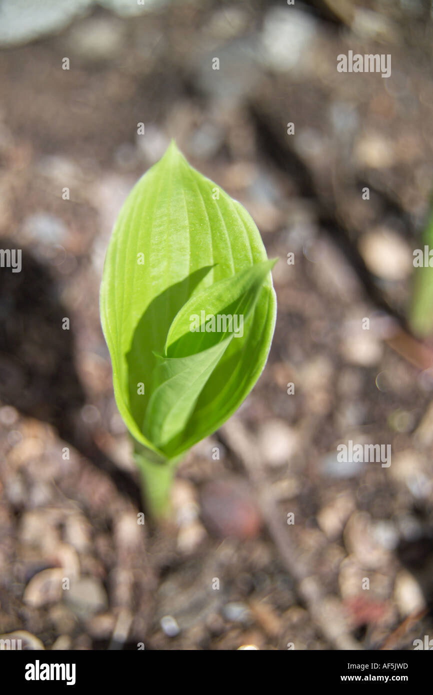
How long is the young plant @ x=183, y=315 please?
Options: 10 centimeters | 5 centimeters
10 centimeters
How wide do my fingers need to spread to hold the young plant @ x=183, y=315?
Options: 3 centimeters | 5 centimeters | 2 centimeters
5 centimeters
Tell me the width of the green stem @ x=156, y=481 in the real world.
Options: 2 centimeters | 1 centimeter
1 centimeter
